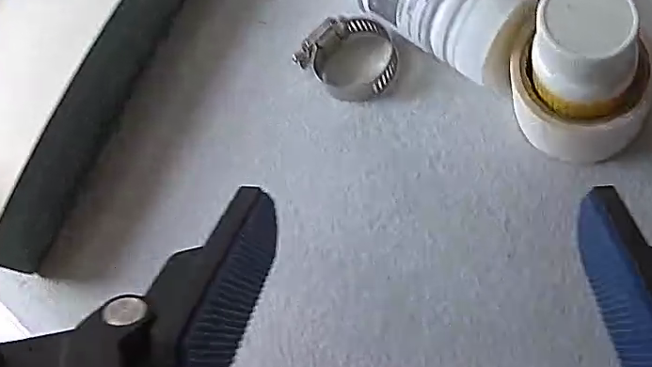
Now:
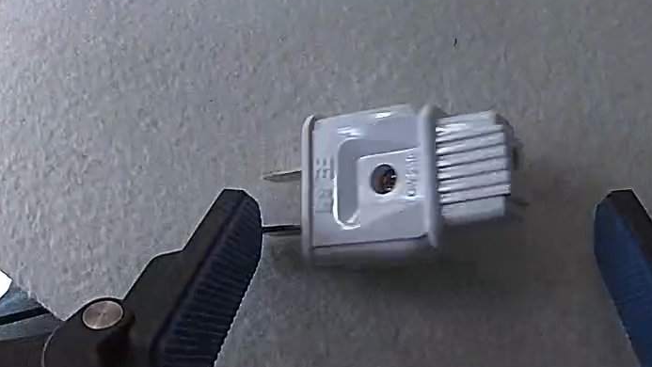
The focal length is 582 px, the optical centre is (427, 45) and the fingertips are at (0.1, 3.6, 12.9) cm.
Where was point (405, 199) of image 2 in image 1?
out of view
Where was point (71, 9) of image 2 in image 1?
[269, 314]
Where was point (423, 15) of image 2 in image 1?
[557, 340]
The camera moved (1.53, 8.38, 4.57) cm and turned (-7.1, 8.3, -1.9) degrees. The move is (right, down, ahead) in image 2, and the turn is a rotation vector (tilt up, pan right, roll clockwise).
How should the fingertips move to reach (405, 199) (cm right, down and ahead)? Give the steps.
Match in image 1: out of view, so can't triangulate
Estimated depth ≈ 10.7 cm
Right of the camera = (x - centre x) * depth / focal length = (405 - 427) * 10.7 / 582 = -0.4 cm
Down from the camera = (y - centre y) * depth / focal length = (199 - 45) * 10.7 / 582 = 2.8 cm
Offset = (right, down, depth) - fingertips = (-0.4, 2.8, 10.7) - (0.1, 3.6, 12.9) = (-0.5, -0.8, -2.2) cm
If I closed now, would that point be between the fingertips? maybe
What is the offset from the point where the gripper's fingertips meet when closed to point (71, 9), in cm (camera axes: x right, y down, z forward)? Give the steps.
Match in image 1: (269, 314)
Lens distortion: too large to triangulate
Estimated depth ≈ 14.8 cm
Right of the camera ≈ -10.5 cm
Down from the camera ≈ -1.1 cm
Offset = (right, down, depth) - fingertips = (-10.5, -1.1, 14.8) - (0.1, 3.6, 12.9) = (-10.6, -4.7, 1.9) cm
If I closed now, would that point be between the fingertips? no
